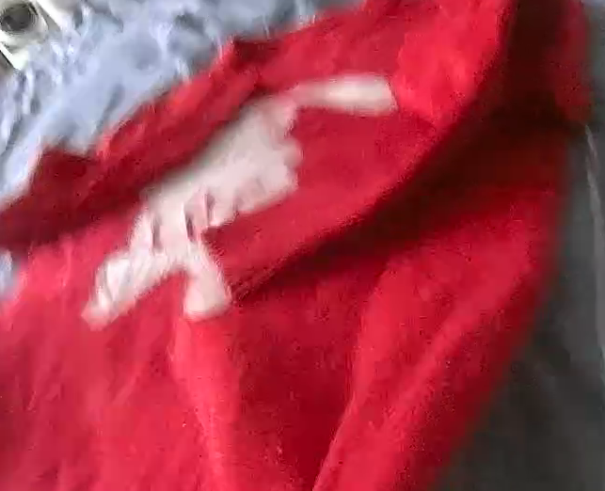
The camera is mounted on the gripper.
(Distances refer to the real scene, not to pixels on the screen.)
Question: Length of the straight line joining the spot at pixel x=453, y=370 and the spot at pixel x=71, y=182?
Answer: about 346 mm

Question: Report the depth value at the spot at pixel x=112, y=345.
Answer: about 259 mm

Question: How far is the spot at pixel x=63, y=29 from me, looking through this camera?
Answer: about 1425 mm

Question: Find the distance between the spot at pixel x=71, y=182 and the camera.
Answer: about 412 mm

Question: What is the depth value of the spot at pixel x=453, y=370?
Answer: about 151 mm

